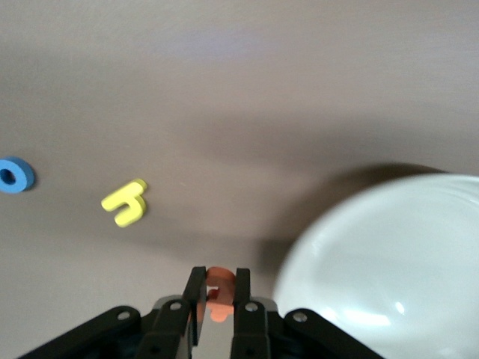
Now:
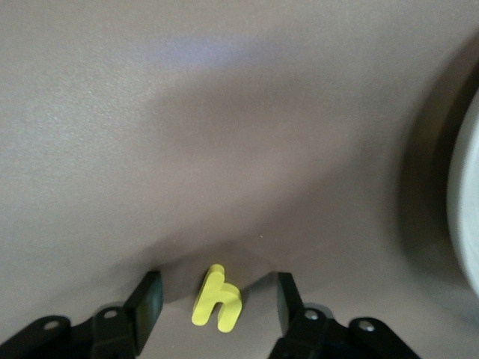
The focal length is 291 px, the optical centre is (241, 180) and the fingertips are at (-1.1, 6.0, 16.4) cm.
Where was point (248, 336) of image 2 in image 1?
[134, 238]
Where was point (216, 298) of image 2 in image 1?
[127, 199]
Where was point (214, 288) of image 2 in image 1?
[129, 192]
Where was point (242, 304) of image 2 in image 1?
[143, 214]
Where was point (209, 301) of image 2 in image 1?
[120, 198]
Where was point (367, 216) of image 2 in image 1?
[254, 218]
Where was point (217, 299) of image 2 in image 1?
[126, 200]
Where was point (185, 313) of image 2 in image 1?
[99, 195]
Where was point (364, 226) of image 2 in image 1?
[248, 222]
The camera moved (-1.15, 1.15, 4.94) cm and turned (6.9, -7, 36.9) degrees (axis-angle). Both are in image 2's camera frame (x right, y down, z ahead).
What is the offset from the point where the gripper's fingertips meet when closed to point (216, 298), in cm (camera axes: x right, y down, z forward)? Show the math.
In image 1: (127, 199)
Lens distortion: small
With the camera's turn undone = (127, 199) rotated by (-6.9, 7, -36.9) degrees = (206, 285)
Parallax in y = 285 − 298 = -13 px
Pixels from centre = 285 − 180 = 105 px
Depth = (focal length × move down − pixels from centre × move ahead) / parallax = (291 × 1.15 − 105 × 4.94) / (-13) = (334.65 − 518.7) / (-13) = -184.05 / (-13) = 14.2 cm
Right of the camera = (x − centre x) × depth / focal length = (216 − 241) × 14.2 / 291 = -1.2 cm
Down from the camera = (y − centre y) × depth / focal length = (298 − 180) × 14.2 / 291 = 5.8 cm
From the fingertips = (right, down, depth) − fingertips = (-1.2, 5.8, 14.2) − (-1.1, 6.0, 16.4) = (-0.1, -0.2, -2.2) cm
If I closed now, would that point be between the fingertips? yes
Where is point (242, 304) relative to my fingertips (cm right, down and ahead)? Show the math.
In image 1: (143, 214)
Lens distortion: small, but the point shifts too little to triangulate reliably
Depth ≈ 15.8 cm
Right of the camera = (x − centre x) × depth / focal length = (242 − 241) × 15.8 / 291 = 0.1 cm
Down from the camera = (y − centre y) × depth / focal length = (304 − 180) × 15.8 / 291 = 6.7 cm
From the fingertips = (right, down, depth) − fingertips = (0.1, 6.7, 15.8) − (-1.1, 6.0, 16.4) = (1.2, 0.7, -0.6) cm
If I closed now, would that point be between the fingertips? yes
